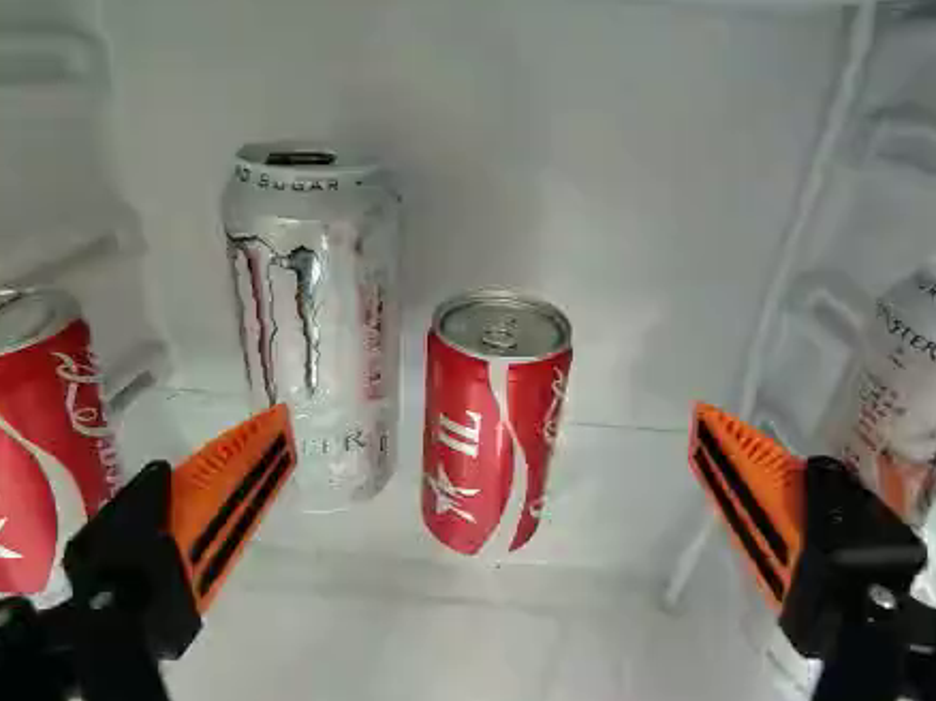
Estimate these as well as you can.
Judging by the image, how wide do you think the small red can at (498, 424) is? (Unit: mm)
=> 52 mm
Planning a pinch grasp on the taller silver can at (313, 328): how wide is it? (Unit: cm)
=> 5.9 cm
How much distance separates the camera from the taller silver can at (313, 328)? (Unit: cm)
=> 18.7 cm
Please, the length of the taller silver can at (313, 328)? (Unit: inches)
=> 6.0 in
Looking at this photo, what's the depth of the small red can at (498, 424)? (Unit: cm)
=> 18.7 cm
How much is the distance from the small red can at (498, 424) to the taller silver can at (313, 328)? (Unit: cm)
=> 7.7 cm
